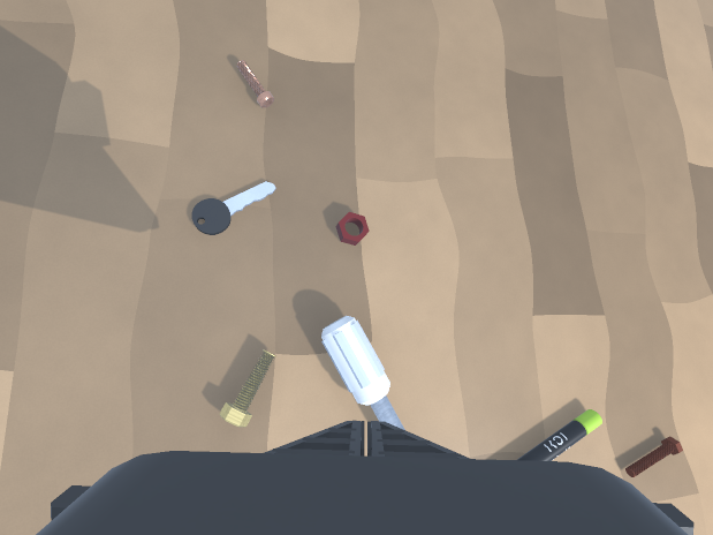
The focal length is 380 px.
**Can you estimate how far the surface at (570, 34) is from the surface at (566, 73)? (Unit: cm) Reply in plain English.**
distance from the surface at (566, 73) to the surface at (570, 34) is roughly 3.9 centimetres

**Range to the bolt at pixel (247, 393)? (Unit: cm) Reply in plain English.**
The image puts the bolt at pixel (247, 393) at a depth of 18.7 centimetres.

**Between the key at pixel (226, 209) and the screwdriver at pixel (359, 367), what's the distance? (Unit: cm) Reply in plain English.**
The 3D distance between the key at pixel (226, 209) and the screwdriver at pixel (359, 367) comes to 10.9 centimetres.

